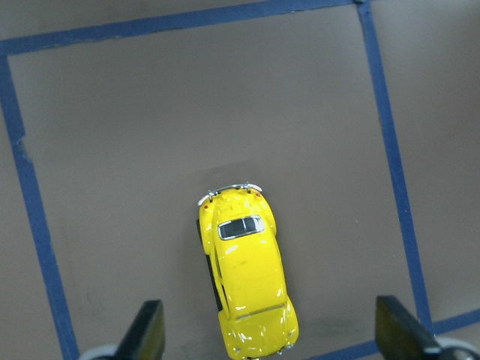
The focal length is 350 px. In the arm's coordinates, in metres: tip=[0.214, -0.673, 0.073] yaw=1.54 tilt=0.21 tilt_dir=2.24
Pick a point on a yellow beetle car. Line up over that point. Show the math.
Yellow beetle car: pixel (235, 223)
Going straight down, the gripper lands at: (251, 283)
Error right in the image ~ -0.007 m
Error up in the image ~ 0.034 m
Image right, in the arm's axes = (cos(yaw), sin(yaw)) = (cos(1.54), sin(1.54)) = (0.031, 1.000)
Image up, in the arm's axes = (-sin(yaw), cos(yaw)) = (-1.000, 0.031)
Move = error right * image right + error up * image up = -0.007 * (0.031, 1.000) + 0.034 * (-1.000, 0.031) = (-0.034, -0.006) m
Target = tip + move = (0.214, -0.673) + (-0.034, -0.006) = (0.180, -0.679) m
Distance to move = sqrt((-0.034)**2 + (-0.006)**2) = 0.035 m
Lined up already (within 0.02 m)? 0.035 >= 0.02, so no
